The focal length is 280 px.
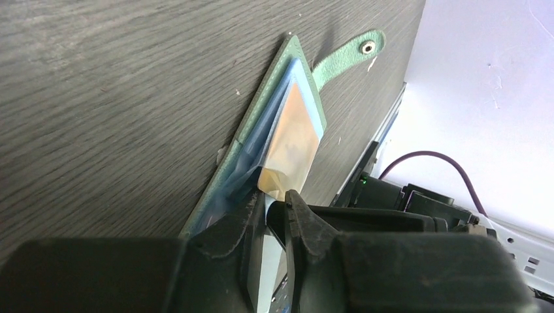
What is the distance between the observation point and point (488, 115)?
21.49 inches

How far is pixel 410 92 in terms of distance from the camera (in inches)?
23.73

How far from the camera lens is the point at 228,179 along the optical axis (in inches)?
5.06

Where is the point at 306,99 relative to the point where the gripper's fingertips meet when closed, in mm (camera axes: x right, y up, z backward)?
(20, 53, -20)

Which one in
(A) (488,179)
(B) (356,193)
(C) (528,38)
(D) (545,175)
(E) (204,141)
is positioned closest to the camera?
(E) (204,141)

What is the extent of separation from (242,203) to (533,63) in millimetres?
586

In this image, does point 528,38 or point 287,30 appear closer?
point 287,30

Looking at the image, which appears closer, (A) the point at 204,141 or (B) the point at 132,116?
(B) the point at 132,116

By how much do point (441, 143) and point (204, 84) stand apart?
0.670m

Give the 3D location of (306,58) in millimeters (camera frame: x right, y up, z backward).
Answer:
(17, 57, -161)

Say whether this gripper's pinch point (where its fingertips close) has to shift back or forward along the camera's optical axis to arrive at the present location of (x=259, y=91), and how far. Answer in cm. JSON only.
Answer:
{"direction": "back", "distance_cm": 2.0}

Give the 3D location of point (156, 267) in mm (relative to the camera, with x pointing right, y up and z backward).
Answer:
(-14, -12, -32)

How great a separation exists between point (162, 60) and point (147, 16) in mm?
12

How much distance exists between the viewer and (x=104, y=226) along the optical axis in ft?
0.274

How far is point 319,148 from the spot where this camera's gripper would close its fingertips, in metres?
0.102

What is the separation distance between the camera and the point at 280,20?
0.411 ft

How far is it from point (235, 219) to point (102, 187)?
4.1cm

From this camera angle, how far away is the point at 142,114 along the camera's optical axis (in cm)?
8.2

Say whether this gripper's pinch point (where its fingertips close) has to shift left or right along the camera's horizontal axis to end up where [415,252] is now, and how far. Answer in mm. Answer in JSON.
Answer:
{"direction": "right", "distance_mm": 19}

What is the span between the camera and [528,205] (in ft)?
2.008

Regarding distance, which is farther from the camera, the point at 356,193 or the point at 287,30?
the point at 356,193

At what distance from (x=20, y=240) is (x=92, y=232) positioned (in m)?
0.017

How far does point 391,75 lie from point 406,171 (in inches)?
15.07

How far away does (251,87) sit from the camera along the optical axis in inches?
4.89

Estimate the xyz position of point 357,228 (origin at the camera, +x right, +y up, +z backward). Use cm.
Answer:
(4.1, -3.5, -14.2)

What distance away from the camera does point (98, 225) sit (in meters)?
0.082

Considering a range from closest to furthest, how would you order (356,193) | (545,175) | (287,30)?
(287,30)
(356,193)
(545,175)
